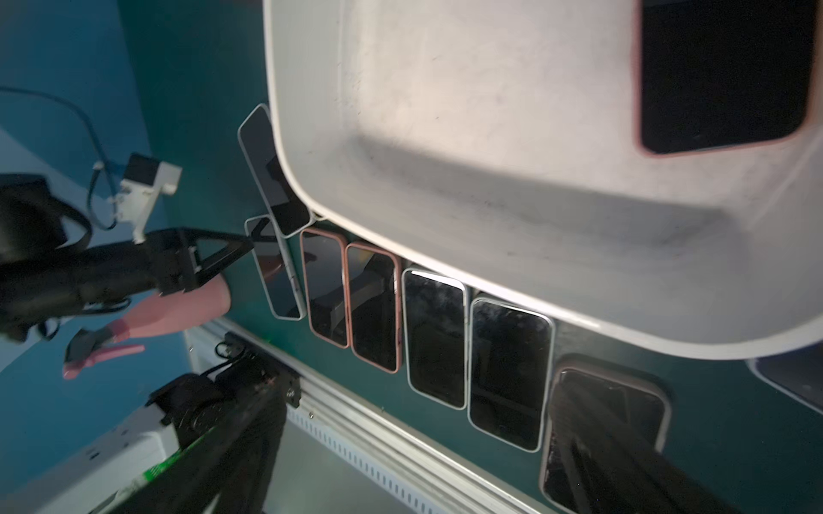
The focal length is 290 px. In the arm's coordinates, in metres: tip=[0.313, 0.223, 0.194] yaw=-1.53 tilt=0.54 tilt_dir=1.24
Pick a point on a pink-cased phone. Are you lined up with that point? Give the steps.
Pink-cased phone: pixel (338, 238)
Spot straight below the gripper: (494, 287)
Error right in the image ~ -0.203 m
Error up in the image ~ -0.014 m (as if seen from straight overhead; perspective puts the point's pixel above the landing spot)
Image right, in the arm's axes = (cos(yaw), sin(yaw)) = (cos(-1.53), sin(-1.53)) = (0.041, -0.999)
Image up, in the arm's axes = (-sin(yaw), cos(yaw)) = (0.999, 0.041)
Move = error right * image right + error up * image up = -0.203 * (0.041, -0.999) + (-0.014) * (0.999, 0.041) = (-0.022, 0.202) m
Goal = tip + move = (0.313, 0.223) + (-0.022, 0.202) = (0.291, 0.425) m
Distance to move = sqrt((-0.022)**2 + 0.202**2) = 0.203 m
Lined up (within 0.02 m)? 0.203 >= 0.02, so no
